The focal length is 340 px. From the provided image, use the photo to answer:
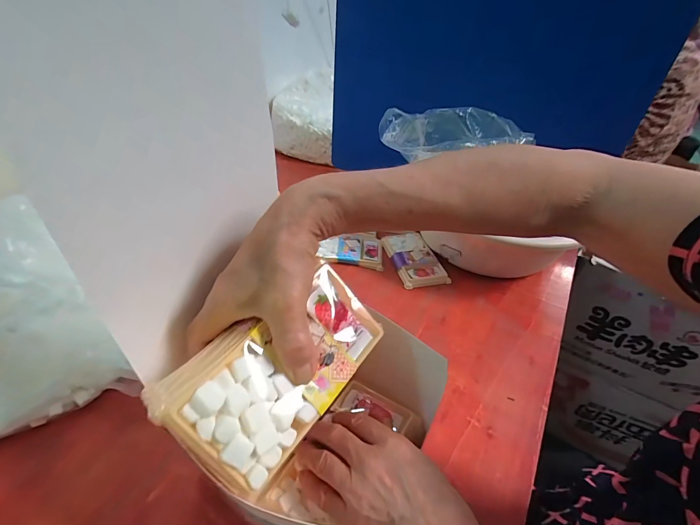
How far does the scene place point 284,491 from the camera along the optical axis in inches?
10.18

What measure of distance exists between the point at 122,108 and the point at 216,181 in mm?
494

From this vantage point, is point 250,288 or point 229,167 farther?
point 229,167

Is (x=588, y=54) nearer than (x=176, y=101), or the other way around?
(x=588, y=54)

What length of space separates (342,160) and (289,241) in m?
0.749

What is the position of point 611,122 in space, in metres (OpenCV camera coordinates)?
(0.495, -0.264, 0.636)

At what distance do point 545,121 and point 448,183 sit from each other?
1.831ft

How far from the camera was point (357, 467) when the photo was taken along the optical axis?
22.9 cm

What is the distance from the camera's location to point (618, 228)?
0.717 feet

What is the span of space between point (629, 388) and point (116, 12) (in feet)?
6.577

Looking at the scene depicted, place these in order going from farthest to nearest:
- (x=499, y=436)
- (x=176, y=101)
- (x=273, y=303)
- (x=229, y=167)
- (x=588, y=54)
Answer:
(x=229, y=167) > (x=176, y=101) > (x=588, y=54) > (x=499, y=436) > (x=273, y=303)

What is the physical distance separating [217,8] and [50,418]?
1385mm

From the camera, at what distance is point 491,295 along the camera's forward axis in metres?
0.543

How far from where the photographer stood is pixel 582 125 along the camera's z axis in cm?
64.1

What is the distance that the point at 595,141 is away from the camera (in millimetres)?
679

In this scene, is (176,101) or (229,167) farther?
(229,167)

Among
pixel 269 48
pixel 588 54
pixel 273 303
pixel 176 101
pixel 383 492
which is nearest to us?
pixel 273 303

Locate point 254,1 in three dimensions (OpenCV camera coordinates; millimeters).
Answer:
(-327, -898, 1158)

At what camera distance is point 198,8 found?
121.7cm

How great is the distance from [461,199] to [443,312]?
1.035 feet

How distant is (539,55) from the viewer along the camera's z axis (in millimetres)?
464

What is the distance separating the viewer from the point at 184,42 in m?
1.361

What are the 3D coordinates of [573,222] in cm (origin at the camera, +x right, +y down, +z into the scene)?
(15.6, -2.8, 23.5)
